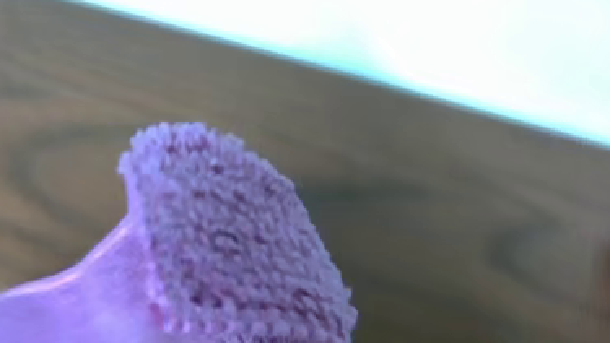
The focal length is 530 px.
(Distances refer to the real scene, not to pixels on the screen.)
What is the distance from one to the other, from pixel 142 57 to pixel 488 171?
0.199 m

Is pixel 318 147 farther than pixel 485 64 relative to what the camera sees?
No

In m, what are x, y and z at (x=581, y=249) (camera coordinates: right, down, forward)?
(0.146, 0.042, 0.290)

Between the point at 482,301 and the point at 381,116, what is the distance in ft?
0.367

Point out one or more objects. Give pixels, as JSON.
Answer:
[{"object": "cloth", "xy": [233, 246]}]

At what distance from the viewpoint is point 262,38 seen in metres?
0.315

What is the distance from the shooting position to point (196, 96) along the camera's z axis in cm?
27.5

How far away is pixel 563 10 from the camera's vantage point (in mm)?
297

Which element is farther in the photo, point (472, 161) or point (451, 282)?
point (472, 161)

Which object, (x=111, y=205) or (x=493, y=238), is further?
(x=493, y=238)

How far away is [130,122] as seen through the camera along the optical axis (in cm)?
25.7

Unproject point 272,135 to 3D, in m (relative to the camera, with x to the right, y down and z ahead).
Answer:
(-0.017, -0.018, 0.276)

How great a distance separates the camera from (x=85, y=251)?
21.8cm

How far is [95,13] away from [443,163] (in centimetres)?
20.8

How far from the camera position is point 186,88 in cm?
27.6

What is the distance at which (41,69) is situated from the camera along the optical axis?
0.258m

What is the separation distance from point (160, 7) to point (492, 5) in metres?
0.184

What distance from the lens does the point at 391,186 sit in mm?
279
